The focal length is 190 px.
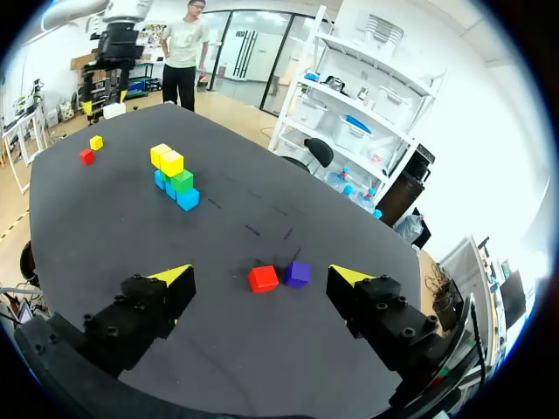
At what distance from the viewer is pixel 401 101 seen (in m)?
0.929

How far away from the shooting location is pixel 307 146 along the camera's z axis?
1360 millimetres

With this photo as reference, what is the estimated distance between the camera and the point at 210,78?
3.426 metres

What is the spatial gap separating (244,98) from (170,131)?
11.674 ft

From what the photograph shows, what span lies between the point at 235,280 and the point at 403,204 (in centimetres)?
180.6

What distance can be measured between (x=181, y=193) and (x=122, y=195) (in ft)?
0.453

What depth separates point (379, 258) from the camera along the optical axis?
371 mm

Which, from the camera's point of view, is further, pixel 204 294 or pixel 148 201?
pixel 148 201

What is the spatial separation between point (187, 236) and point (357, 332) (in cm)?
27.5

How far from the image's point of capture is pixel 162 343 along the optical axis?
0.492 ft

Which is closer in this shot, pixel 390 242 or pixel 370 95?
pixel 390 242

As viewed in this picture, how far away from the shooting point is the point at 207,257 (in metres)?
0.263

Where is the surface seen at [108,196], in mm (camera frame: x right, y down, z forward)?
(-312, -12, 265)

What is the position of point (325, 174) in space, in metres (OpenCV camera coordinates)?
(0.464, -0.231, 1.412)

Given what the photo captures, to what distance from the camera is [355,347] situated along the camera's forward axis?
0.206m

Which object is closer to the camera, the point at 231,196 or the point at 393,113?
the point at 231,196

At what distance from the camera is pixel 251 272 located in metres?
0.246

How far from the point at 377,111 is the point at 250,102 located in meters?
2.954

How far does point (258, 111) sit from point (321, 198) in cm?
338.1

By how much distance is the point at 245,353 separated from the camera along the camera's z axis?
0.176 metres

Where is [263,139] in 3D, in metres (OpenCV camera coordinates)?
(-0.051, -0.873, 2.422)

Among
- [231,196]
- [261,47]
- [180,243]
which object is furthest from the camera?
[261,47]

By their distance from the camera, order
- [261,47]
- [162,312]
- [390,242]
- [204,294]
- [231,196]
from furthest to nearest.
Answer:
[261,47] > [390,242] > [231,196] > [204,294] > [162,312]
